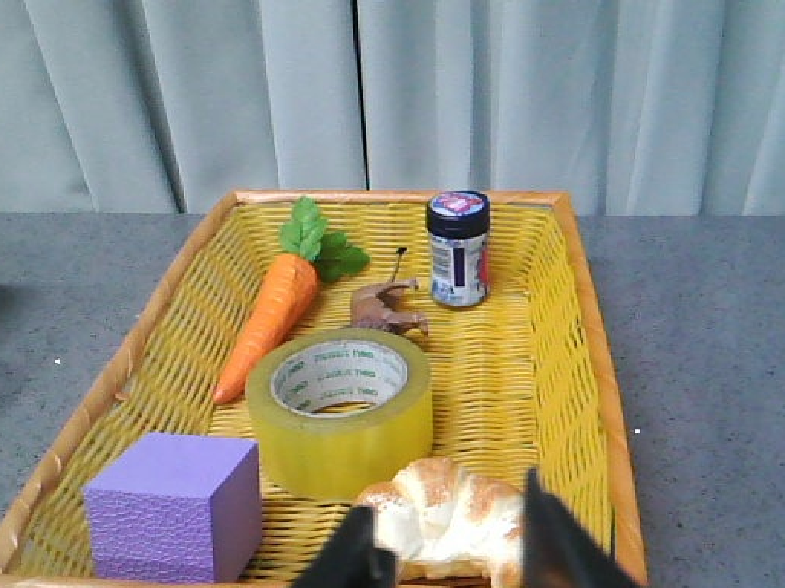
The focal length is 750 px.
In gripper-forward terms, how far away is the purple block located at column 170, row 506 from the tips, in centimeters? The purple block located at column 170, row 506 lies ahead of the gripper tips, along the gripper axis, by 19.0 centimeters.
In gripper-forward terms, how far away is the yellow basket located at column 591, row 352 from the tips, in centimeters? The yellow basket located at column 591, row 352 lies ahead of the gripper tips, along the gripper axis, by 31.4 centimeters.
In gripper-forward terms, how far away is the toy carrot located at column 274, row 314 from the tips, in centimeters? The toy carrot located at column 274, row 314 lies ahead of the gripper tips, along the gripper axis, by 41.9 centimeters.
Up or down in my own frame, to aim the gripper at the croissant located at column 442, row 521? In the gripper's own frame, pointing straight at the croissant located at column 442, row 521 requires the gripper to move down.
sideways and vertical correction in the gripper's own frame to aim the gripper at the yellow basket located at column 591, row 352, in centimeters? The alignment correction needed for the yellow basket located at column 591, row 352 in the tool frame is 8.7 centimeters right and 8.5 centimeters down.
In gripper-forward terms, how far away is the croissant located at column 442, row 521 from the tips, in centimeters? The croissant located at column 442, row 521 lies ahead of the gripper tips, along the gripper axis, by 20.8 centimeters.
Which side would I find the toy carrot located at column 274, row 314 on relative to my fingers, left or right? With the gripper as reference, the toy carrot located at column 274, row 314 sits to the left.
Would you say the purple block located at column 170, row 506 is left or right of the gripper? Horizontally, the purple block located at column 170, row 506 is offset from the gripper to the left.
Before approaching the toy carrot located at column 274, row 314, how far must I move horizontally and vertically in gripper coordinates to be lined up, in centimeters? In the gripper's frame, pointing the fingers straight at the toy carrot located at column 274, row 314 calls for a shift of 12.2 centimeters left and 9.4 centimeters down.
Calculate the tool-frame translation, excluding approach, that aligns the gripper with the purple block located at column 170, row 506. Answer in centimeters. To center the purple block located at column 170, row 506 on the tool axis, the gripper moves 12.2 centimeters left and 10.9 centimeters down.
